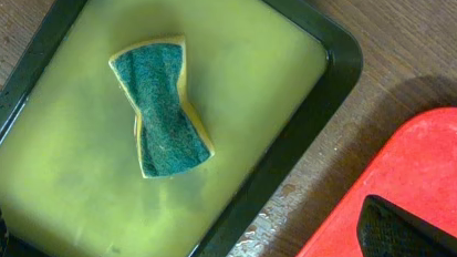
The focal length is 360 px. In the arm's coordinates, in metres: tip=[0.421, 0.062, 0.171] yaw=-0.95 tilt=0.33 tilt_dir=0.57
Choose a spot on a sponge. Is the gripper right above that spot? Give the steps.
Sponge: at (175, 146)
Spot straight below the gripper: (180, 113)
Gap right in the image ≈ -0.003 m
Gap up in the image ≈ -0.023 m
Image right, in the arm's axes = (cos(yaw), sin(yaw)) = (cos(-0.95), sin(-0.95)) = (0.582, -0.813)
Image up, in the arm's axes = (-sin(yaw), cos(yaw)) = (0.813, 0.582)
Move = gap right * image right + gap up * image up = -0.003 * (0.582, -0.813) + (-0.023) * (0.813, 0.582) = (-0.020, -0.011) m
Target = tip + move = (0.421, 0.062) + (-0.020, -0.011) = (0.401, 0.051) m
Distance to move = sqrt((-0.020)^2 + (-0.011)^2) = 0.023 m
Lined up (within 0.02 m)? 0.023 >= 0.02, so no
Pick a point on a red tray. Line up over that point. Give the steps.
Red tray: at (453, 171)
Spot straight below the gripper: (180, 113)
Gap right in the image ≈ 0.217 m
Gap up in the image ≈ -0.051 m
Image right, in the arm's axes = (cos(yaw), sin(yaw)) = (cos(-0.95), sin(-0.95)) = (0.582, -0.813)
Image up, in the arm's axes = (-sin(yaw), cos(yaw)) = (0.813, 0.582)
Move = gap right * image right + gap up * image up = 0.217 * (0.582, -0.813) + (-0.051) * (0.813, 0.582) = (0.085, -0.206) m
Target = tip + move = (0.421, 0.062) + (0.085, -0.206) = (0.506, -0.144) m
Distance to move = sqrt(0.085^2 + (-0.206)^2) = 0.223 m
Lined up to begin with (within 0.02 m)? 0.223 >= 0.02, so no
